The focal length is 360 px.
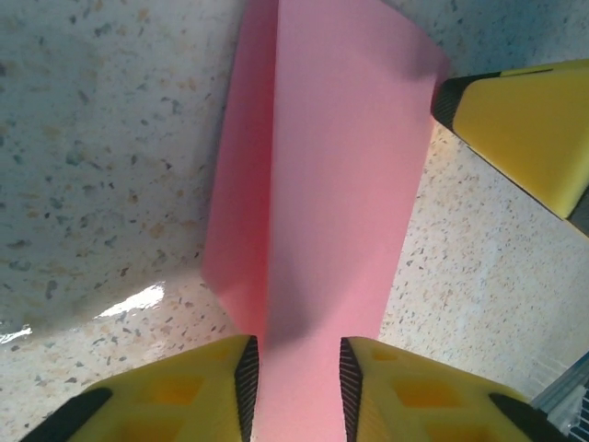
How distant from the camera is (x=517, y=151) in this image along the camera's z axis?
0.091 meters

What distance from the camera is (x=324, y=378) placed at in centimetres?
16.5

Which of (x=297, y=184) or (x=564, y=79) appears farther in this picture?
(x=297, y=184)

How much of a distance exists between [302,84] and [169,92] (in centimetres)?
4.1

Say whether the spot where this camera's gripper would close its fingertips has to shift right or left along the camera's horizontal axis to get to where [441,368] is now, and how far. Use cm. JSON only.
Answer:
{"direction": "right", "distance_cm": 2.8}

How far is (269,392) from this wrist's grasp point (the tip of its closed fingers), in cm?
6.6

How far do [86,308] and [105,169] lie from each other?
0.125ft

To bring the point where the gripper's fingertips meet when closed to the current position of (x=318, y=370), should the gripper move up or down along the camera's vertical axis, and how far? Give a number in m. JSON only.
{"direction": "down", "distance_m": 0.033}

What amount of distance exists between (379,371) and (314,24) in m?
0.097

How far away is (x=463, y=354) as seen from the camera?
0.828 feet

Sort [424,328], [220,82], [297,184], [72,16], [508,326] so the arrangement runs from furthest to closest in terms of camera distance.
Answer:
[508,326], [424,328], [297,184], [220,82], [72,16]

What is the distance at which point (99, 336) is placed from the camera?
10.0cm

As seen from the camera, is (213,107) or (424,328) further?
(424,328)

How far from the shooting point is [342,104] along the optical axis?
12.3cm

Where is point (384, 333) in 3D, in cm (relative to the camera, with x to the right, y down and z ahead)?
(4.6, 5.8, 18.4)

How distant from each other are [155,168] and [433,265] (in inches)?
5.96

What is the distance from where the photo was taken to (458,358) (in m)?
0.249

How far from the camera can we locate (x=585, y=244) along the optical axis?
0.341 meters

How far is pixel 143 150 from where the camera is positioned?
92 mm

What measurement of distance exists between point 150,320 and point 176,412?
0.185 feet

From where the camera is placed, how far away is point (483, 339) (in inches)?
10.42

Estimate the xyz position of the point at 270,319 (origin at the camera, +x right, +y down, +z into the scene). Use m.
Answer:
(-0.009, 0.037, 0.134)

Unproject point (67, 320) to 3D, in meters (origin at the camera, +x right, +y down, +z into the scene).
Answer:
(-0.060, 0.027, 0.094)

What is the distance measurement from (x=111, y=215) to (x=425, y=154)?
127 millimetres

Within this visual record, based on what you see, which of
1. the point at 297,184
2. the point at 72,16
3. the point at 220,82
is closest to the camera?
the point at 72,16

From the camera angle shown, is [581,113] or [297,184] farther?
[297,184]

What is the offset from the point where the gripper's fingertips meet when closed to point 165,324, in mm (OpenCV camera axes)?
(-41, -2, 17)
